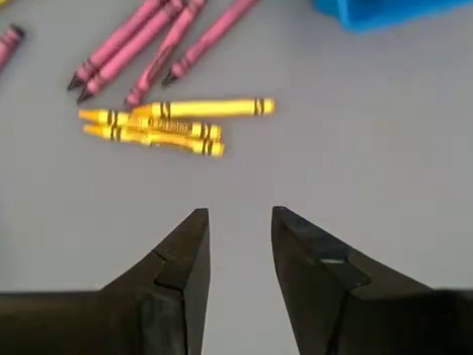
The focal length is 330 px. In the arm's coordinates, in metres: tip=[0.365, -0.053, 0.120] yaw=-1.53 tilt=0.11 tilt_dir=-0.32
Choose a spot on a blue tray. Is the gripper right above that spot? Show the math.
Blue tray: pixel (361, 19)
Spot straight below the gripper: (215, 152)
Offset right in the image ≈ 0.068 m
Offset up in the image ≈ 0.076 m
Image right, in the arm's axes = (cos(yaw), sin(yaw)) = (cos(-1.53), sin(-1.53)) = (0.041, -0.999)
Image up, in the arm's axes = (-sin(yaw), cos(yaw)) = (0.999, 0.041)
Move = offset right * image right + offset up * image up = 0.068 * (0.041, -0.999) + 0.076 * (0.999, 0.041) = (0.079, -0.065) m
Goal = tip + move = (0.365, -0.053) + (0.079, -0.065) = (0.444, -0.118) m
Length of the move = sqrt(0.079^2 + (-0.065)^2) = 0.102 m
Lined up (within 0.02 m)? 0.102 >= 0.02, so no
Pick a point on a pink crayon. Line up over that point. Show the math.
Pink crayon: pixel (7, 45)
Spot straight below the gripper: (215, 152)
Offset right in the image ≈ -0.125 m
Offset up in the image ≈ 0.068 m
Image right, in the arm's axes = (cos(yaw), sin(yaw)) = (cos(-1.53), sin(-1.53)) = (0.041, -0.999)
Image up, in the arm's axes = (-sin(yaw), cos(yaw)) = (0.999, 0.041)
Move = offset right * image right + offset up * image up = -0.125 * (0.041, -0.999) + 0.068 * (0.999, 0.041) = (0.063, 0.128) m
Goal = tip + move = (0.365, -0.053) + (0.063, 0.128) = (0.428, 0.075) m
Length of the move = sqrt(0.063^2 + 0.128^2) = 0.143 m
Lined up to begin with (within 0.02 m)? 0.143 >= 0.02, so no
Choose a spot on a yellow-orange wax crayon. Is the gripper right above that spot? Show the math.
Yellow-orange wax crayon: pixel (203, 131)
Spot straight below the gripper: (215, 152)
Offset right in the image ≈ -0.008 m
Offset up in the image ≈ 0.014 m
Image right, in the arm's axes = (cos(yaw), sin(yaw)) = (cos(-1.53), sin(-1.53)) = (0.041, -0.999)
Image up, in the arm's axes = (-sin(yaw), cos(yaw)) = (0.999, 0.041)
Move = offset right * image right + offset up * image up = -0.008 * (0.041, -0.999) + 0.014 * (0.999, 0.041) = (0.014, 0.009) m
Goal = tip + move = (0.365, -0.053) + (0.014, 0.009) = (0.379, -0.044) m
Length of the move = sqrt(0.014^2 + 0.009^2) = 0.017 m
Lined up (within 0.02 m)? 0.017 < 0.02, so yes
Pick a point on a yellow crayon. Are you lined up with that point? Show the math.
Yellow crayon: pixel (153, 138)
Spot straight below the gripper: (215, 152)
Offset right in the image ≈ -0.041 m
Offset up in the image ≈ 0.010 m
Image right, in the arm's axes = (cos(yaw), sin(yaw)) = (cos(-1.53), sin(-1.53)) = (0.041, -0.999)
Image up, in the arm's axes = (-sin(yaw), cos(yaw)) = (0.999, 0.041)
Move = offset right * image right + offset up * image up = -0.041 * (0.041, -0.999) + 0.010 * (0.999, 0.041) = (0.008, 0.041) m
Goal = tip + move = (0.365, -0.053) + (0.008, 0.041) = (0.373, -0.012) m
Length of the move = sqrt(0.008^2 + 0.041^2) = 0.042 m
Lined up (within 0.02 m)? 0.042 >= 0.02, so no
